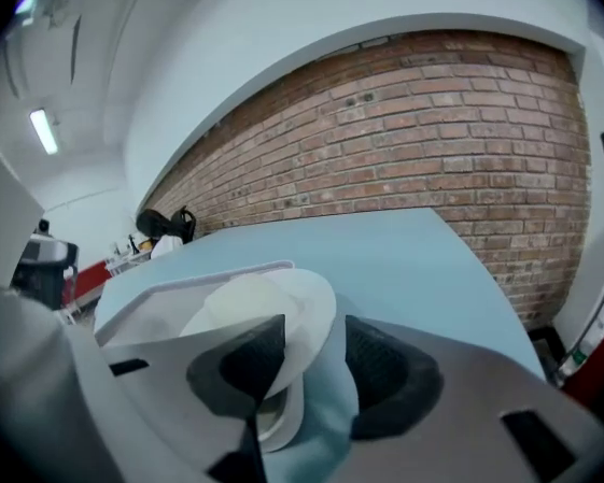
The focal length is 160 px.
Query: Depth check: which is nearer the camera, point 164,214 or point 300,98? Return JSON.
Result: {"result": "point 300,98"}
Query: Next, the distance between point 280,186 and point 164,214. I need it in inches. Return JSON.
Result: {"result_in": 82.7}
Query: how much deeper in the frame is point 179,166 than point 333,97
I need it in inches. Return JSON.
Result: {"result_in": 29.3}
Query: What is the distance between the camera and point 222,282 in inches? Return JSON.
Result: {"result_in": 10.4}
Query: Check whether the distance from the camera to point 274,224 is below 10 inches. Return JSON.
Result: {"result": false}
